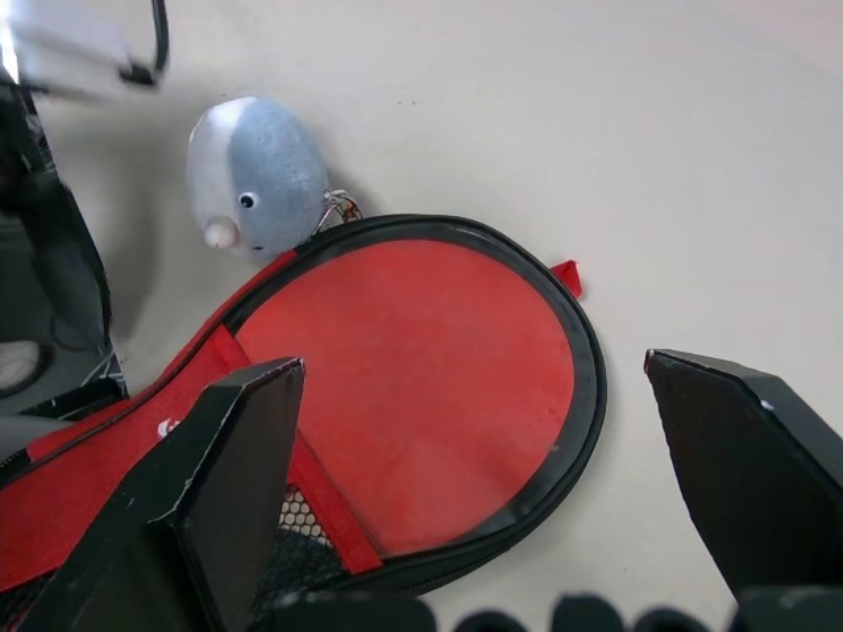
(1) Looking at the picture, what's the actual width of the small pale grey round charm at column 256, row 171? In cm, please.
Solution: About 7 cm.
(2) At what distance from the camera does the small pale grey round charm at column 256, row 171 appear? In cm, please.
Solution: About 24 cm.
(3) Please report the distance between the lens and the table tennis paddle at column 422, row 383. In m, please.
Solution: About 0.23 m.
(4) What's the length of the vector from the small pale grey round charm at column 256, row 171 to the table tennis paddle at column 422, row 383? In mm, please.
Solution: About 122 mm.
